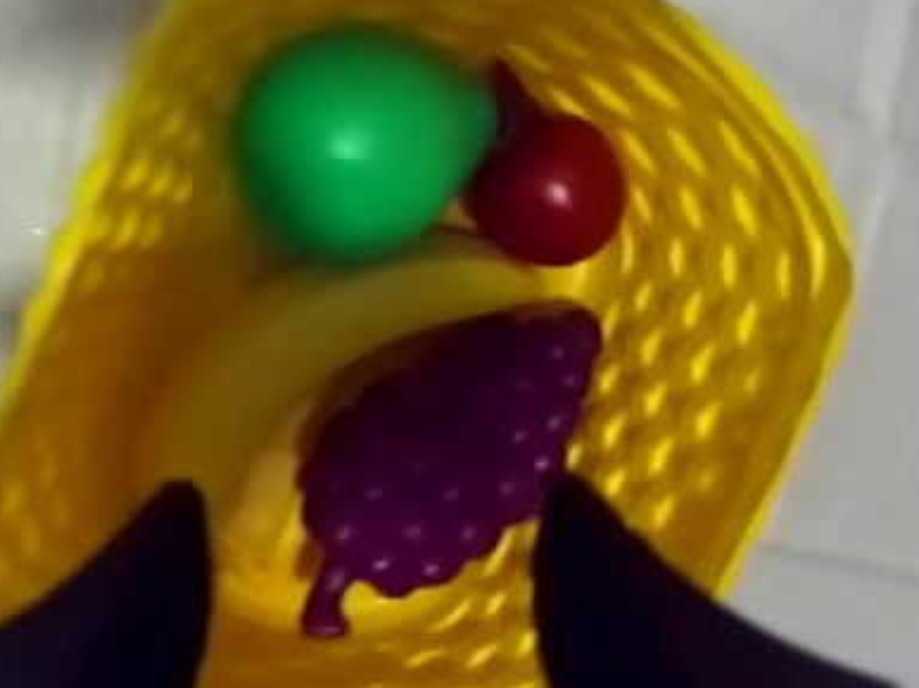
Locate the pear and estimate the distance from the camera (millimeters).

(347, 136), 222 millimetres

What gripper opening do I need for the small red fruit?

44 millimetres

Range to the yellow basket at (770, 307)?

236 millimetres

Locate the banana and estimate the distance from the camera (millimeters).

(229, 366), 255 millimetres

